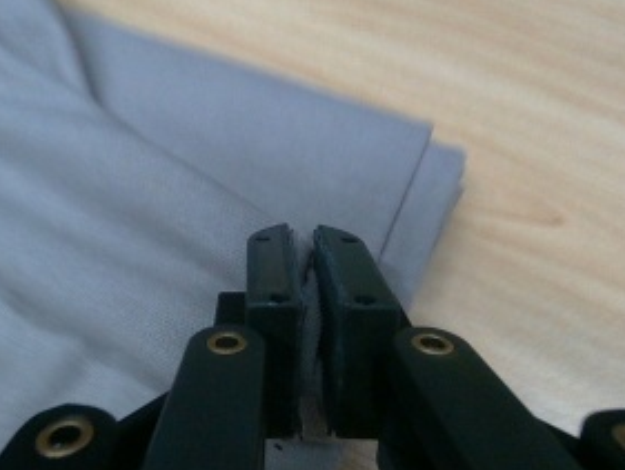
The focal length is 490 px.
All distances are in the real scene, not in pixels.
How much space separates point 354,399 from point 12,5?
0.547 feet

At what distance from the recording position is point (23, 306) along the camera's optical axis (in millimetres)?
99

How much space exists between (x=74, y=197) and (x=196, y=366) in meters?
0.074

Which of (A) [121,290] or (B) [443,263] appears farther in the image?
(B) [443,263]

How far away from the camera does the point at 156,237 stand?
0.355 feet

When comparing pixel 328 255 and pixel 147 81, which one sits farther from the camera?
pixel 147 81

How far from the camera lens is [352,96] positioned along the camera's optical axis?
6.55 inches

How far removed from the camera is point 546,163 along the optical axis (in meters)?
0.156

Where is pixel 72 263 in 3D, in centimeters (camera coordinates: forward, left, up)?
(10.5, 5.5, -0.7)

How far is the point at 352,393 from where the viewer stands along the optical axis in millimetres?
77

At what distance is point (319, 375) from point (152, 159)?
6.9 cm

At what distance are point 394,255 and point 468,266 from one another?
3.6 centimetres

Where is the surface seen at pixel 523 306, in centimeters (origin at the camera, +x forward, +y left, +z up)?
(13.2, -5.4, -1.9)

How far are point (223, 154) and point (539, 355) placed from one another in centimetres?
9.5

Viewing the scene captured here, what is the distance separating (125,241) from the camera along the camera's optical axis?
108 mm

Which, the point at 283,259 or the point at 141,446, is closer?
the point at 141,446

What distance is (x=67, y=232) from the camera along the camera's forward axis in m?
0.110

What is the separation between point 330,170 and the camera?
0.123 m

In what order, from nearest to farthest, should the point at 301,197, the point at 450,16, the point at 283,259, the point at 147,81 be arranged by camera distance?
1. the point at 283,259
2. the point at 301,197
3. the point at 147,81
4. the point at 450,16

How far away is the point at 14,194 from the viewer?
118 millimetres

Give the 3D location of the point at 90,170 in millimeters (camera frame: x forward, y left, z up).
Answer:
(119, 57, 17)

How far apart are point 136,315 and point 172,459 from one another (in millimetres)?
52

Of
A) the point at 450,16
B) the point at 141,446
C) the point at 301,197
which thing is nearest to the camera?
the point at 141,446
